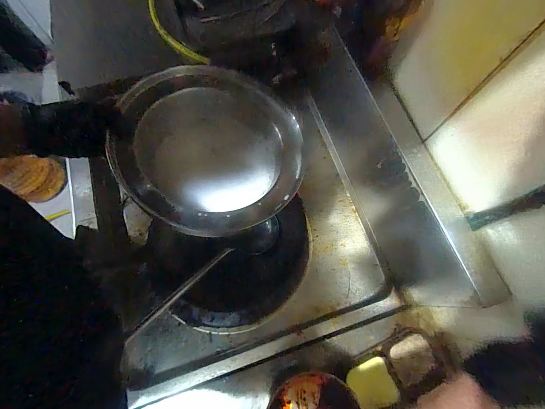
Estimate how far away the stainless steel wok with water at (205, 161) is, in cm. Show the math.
Endpoints: (106, 151), (304, 151)
Physical size: about 35.2 cm
Size in pixels = 304 - 106 = 198 px
Focal length: about 270 px
Distance = focal length * physical size / size in pixels = 270 * 35.2 / 198 = 48.0 cm
